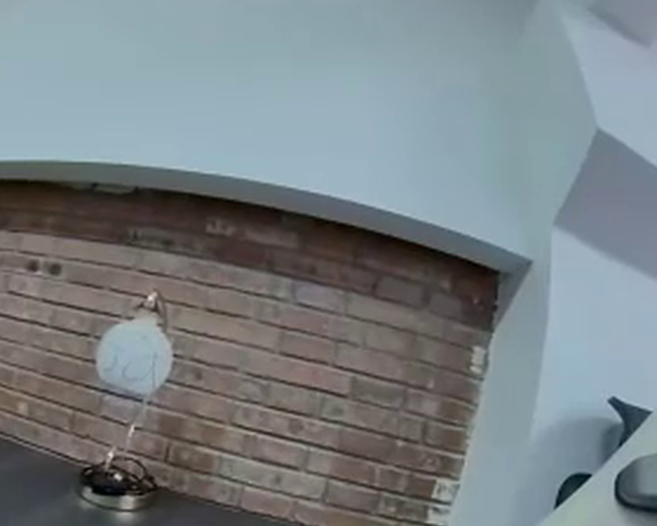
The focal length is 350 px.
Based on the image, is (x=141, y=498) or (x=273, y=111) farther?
(x=273, y=111)

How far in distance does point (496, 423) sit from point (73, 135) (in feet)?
3.763

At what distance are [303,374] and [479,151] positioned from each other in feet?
2.115

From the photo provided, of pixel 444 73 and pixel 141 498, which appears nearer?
pixel 141 498

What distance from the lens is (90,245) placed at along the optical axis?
775mm

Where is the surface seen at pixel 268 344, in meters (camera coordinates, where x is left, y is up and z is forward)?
(0.128, -0.172, 0.752)

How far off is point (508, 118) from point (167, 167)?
0.807m

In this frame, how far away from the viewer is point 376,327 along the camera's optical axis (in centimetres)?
80.3

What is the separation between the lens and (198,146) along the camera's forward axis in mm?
743

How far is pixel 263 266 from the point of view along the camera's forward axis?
813 millimetres

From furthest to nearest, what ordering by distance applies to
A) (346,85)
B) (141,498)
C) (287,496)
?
(346,85)
(287,496)
(141,498)

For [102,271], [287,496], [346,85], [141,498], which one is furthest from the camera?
[346,85]

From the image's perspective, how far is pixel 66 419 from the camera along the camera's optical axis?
616 mm

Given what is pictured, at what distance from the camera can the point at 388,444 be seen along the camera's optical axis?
0.716 metres

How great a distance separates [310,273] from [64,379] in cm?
63.6

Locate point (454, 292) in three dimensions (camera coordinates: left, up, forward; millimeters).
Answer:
(-299, -60, 864)

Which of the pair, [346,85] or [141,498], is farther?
[346,85]

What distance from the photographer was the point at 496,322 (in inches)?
33.44

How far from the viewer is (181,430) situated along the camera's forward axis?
65.4 cm

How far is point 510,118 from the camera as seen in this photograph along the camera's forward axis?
0.906 meters

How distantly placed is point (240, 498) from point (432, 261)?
0.707 m

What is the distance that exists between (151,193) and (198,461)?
2.170ft

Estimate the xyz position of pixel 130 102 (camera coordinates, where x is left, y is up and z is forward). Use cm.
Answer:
(43.6, 40.7, 77.1)
